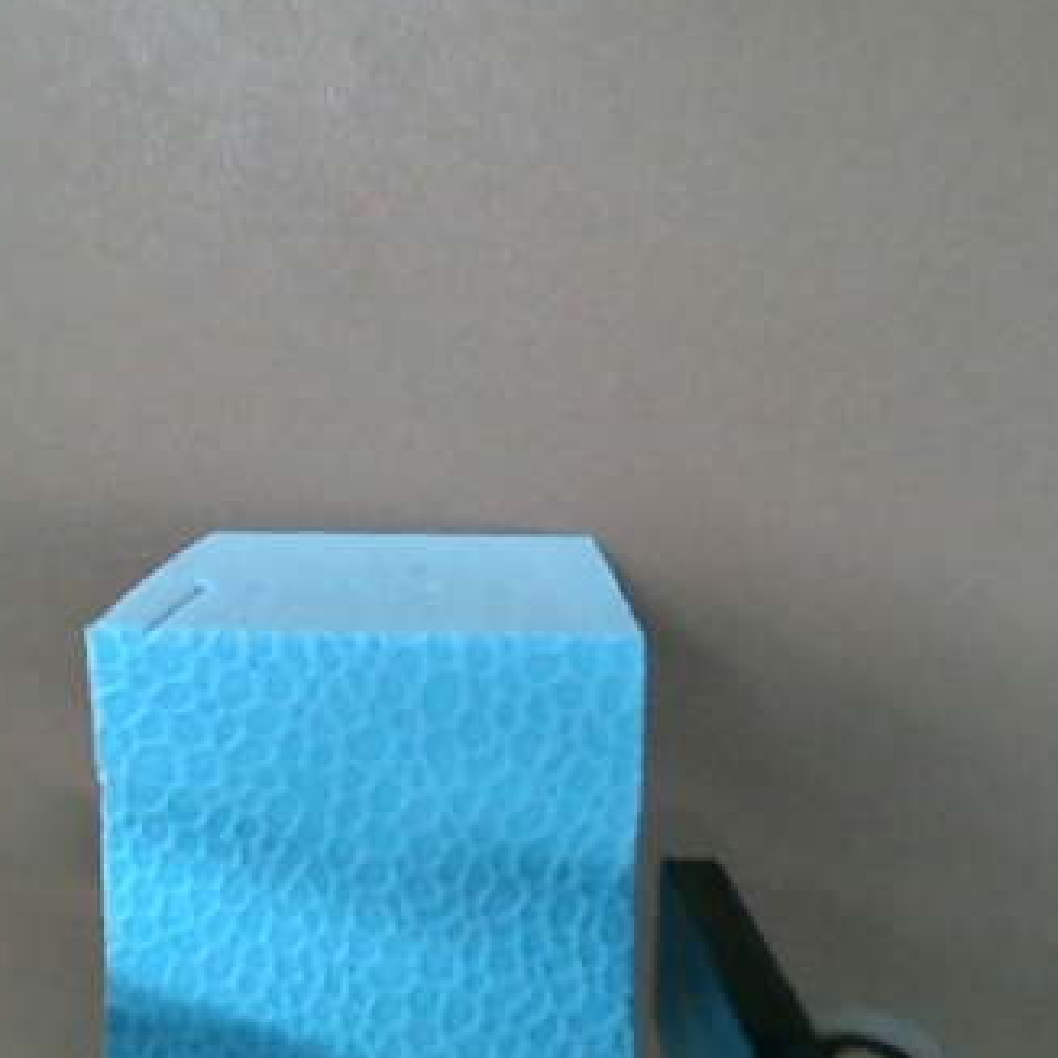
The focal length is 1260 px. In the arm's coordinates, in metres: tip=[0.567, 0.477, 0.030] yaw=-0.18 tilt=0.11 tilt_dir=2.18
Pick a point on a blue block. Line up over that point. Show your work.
Blue block: at (373, 846)
Where the gripper would land: (300, 884)
Offset right in the picture: about 0.012 m
Offset up in the picture: about 0.016 m
Picture right, in the arm's axes = (cos(yaw), sin(yaw)) = (cos(-0.18), sin(-0.18)) = (0.984, -0.179)
Picture up, in the arm's axes = (-sin(yaw), cos(yaw)) = (0.179, 0.984)
Move = offset right * picture right + offset up * picture up = 0.012 * (0.984, -0.179) + 0.016 * (0.179, 0.984) = (0.015, 0.014) m
New position = tip + move = (0.567, 0.477) + (0.015, 0.014) = (0.582, 0.491) m
Length of the move = sqrt(0.015^2 + 0.014^2) = 0.021 m
Already lined up (within 0.02 m)? 0.021 >= 0.02, so no
